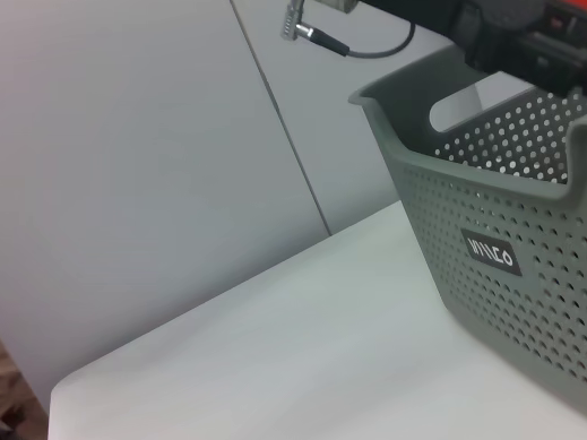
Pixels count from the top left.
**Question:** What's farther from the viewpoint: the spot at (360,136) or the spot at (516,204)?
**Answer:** The spot at (360,136).

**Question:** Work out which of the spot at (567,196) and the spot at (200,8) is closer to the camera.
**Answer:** The spot at (567,196).

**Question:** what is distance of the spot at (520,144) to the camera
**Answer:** 59.6 cm.

